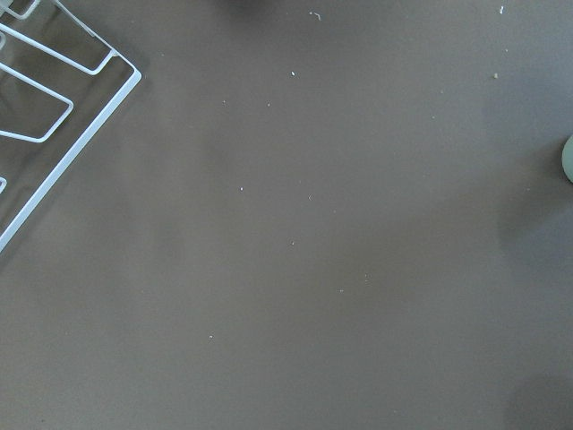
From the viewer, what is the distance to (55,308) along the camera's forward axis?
36.6cm

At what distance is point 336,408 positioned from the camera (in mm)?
372

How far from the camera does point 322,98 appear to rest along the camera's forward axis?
369 millimetres

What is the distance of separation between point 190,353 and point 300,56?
0.280 metres

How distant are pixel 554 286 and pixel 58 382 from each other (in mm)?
451

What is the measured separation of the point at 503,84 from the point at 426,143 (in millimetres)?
88

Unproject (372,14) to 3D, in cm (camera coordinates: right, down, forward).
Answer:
(7.6, -18.0, 36.9)

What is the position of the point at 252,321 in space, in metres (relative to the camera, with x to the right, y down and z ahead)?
(-0.030, 0.092, 0.369)

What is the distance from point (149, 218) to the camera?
36.7cm

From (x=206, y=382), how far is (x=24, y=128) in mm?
274

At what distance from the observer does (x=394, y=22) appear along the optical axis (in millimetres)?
370

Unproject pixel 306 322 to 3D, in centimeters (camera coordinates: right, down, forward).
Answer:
(1.8, 9.4, 37.1)

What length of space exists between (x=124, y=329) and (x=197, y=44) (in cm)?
25.9

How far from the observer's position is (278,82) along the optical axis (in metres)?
0.368

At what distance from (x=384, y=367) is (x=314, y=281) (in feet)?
0.326

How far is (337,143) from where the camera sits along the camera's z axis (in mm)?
370

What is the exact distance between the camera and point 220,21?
1.202ft

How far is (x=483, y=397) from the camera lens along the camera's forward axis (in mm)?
375
